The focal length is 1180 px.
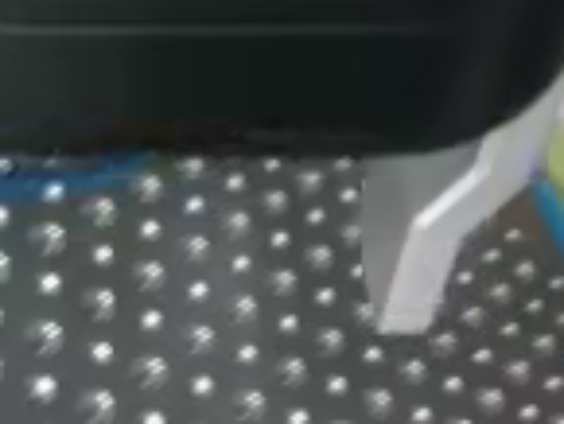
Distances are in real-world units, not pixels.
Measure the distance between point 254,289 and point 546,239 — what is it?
142 millimetres

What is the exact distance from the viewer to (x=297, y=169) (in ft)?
1.16

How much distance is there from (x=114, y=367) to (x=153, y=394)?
11 mm

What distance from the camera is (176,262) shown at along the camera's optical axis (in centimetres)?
29.7

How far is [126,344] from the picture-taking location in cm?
27.1

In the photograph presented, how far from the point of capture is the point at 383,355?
0.33 m

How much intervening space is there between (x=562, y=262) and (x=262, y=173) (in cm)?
12.5

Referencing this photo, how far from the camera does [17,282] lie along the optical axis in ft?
0.86

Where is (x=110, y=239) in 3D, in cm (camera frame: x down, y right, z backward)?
(0.7, -4.2, -28.7)

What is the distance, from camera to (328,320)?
0.32 meters

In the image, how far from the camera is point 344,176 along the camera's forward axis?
0.36m

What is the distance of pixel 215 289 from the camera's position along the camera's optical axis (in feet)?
0.99

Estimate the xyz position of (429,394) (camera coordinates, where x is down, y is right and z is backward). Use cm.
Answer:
(5.0, 3.9, -33.2)

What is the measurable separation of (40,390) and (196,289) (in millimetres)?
62

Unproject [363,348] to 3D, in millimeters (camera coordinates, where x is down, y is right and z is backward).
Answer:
(37, 22, -325)

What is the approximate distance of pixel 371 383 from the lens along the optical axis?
31.9cm
